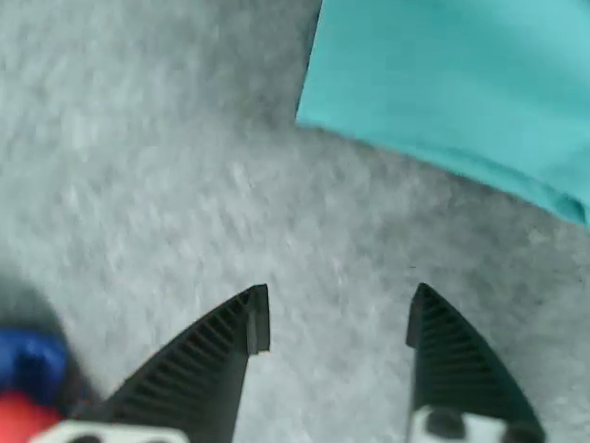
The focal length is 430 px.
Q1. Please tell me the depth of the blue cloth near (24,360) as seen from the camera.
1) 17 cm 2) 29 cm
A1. 1

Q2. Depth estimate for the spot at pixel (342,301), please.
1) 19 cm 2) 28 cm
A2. 1

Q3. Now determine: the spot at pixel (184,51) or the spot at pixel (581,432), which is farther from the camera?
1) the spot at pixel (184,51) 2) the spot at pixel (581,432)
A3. 2

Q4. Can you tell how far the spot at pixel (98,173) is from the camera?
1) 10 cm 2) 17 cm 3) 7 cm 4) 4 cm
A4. 2

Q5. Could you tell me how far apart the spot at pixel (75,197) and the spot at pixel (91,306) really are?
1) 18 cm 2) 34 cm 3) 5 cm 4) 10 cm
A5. 3

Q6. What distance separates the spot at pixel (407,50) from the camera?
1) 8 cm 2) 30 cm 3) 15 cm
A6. 3

